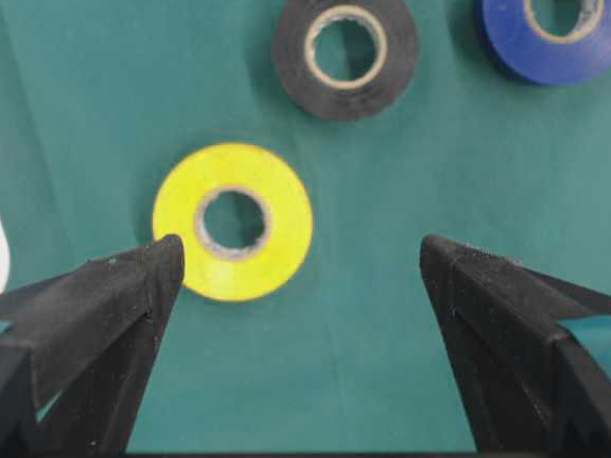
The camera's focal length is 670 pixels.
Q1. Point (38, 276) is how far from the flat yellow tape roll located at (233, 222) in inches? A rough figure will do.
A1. 4 inches

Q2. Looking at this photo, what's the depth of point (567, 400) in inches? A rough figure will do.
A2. 4 inches

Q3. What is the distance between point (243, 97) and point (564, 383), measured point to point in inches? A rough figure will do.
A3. 10 inches

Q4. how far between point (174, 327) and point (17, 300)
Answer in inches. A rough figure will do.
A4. 9 inches

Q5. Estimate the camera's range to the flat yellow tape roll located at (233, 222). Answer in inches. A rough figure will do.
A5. 13 inches

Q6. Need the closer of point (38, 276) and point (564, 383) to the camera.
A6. point (564, 383)

